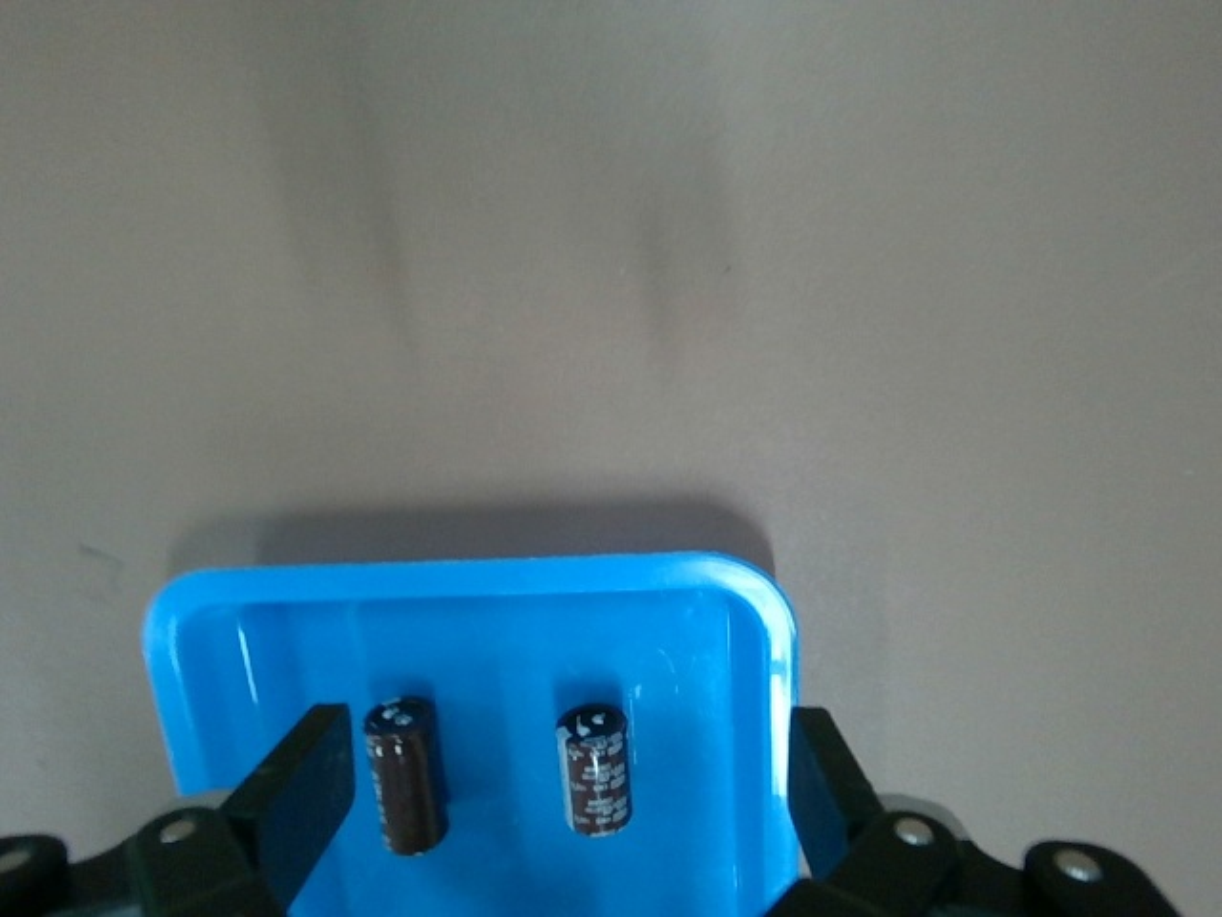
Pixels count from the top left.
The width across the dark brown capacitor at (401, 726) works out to 3 cm.
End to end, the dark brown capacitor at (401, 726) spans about 7 cm.
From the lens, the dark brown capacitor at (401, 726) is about 31 cm away.
